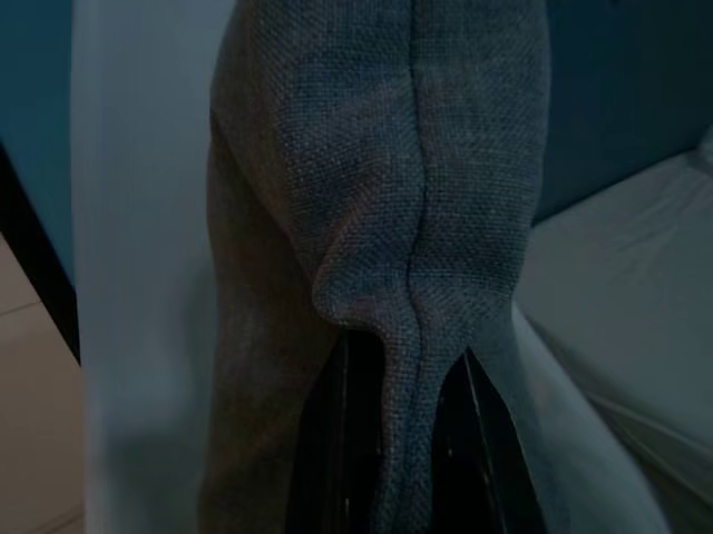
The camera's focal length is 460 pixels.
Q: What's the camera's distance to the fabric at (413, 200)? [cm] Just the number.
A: 8.6
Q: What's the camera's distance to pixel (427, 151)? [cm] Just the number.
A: 8.9
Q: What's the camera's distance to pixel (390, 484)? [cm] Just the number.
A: 6.6
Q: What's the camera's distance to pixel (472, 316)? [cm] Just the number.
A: 8.4
